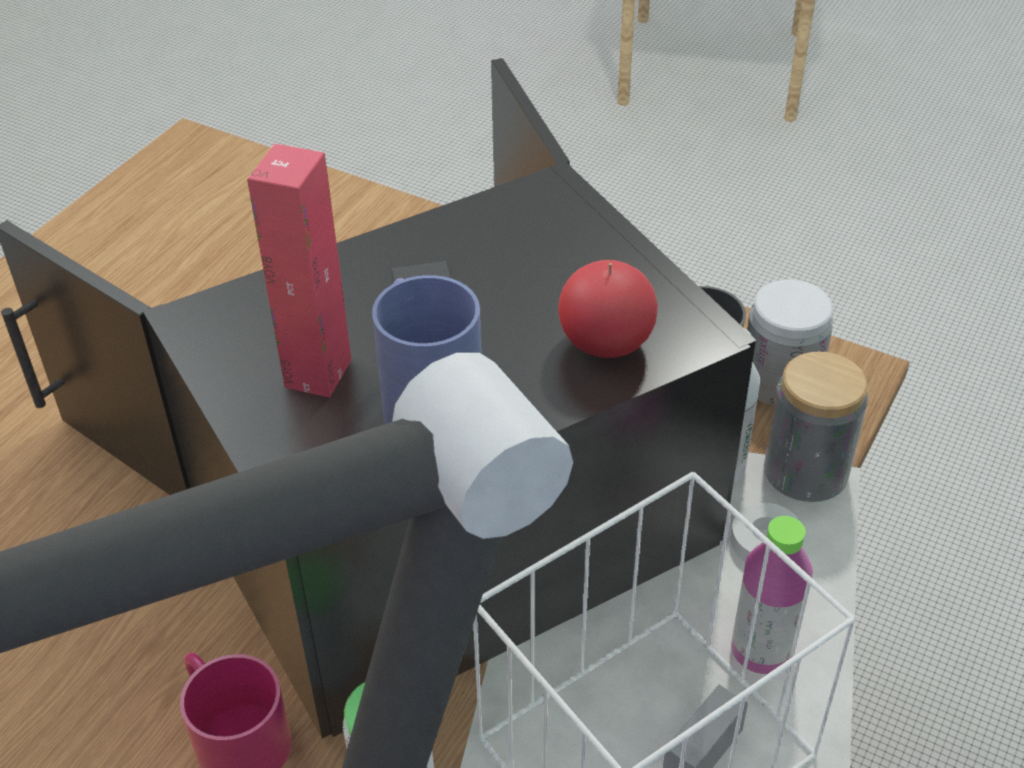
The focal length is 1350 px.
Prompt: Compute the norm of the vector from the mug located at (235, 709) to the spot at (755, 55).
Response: A straight line from the mug located at (235, 709) to the spot at (755, 55) would be 2473 mm long.

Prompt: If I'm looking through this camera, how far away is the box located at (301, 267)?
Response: The box located at (301, 267) lies at roughly 997 mm from the camera.

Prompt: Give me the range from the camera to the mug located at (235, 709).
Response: Relative to the camera, the mug located at (235, 709) sits at a depth of 1182 mm.

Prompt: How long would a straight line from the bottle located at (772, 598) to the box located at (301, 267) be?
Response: The actual distance between the bottle located at (772, 598) and the box located at (301, 267) is close to 477 mm.

